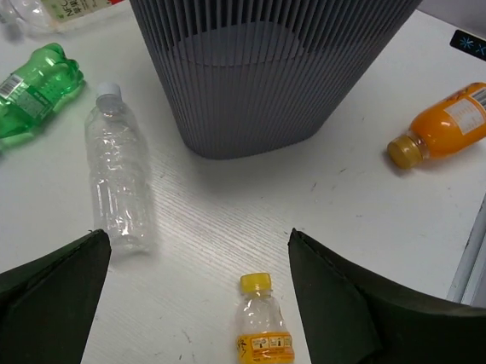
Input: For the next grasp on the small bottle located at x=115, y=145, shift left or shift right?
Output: left
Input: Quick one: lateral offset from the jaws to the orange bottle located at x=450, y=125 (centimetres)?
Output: 26.8 centimetres right
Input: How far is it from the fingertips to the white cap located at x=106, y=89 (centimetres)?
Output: 32.5 centimetres
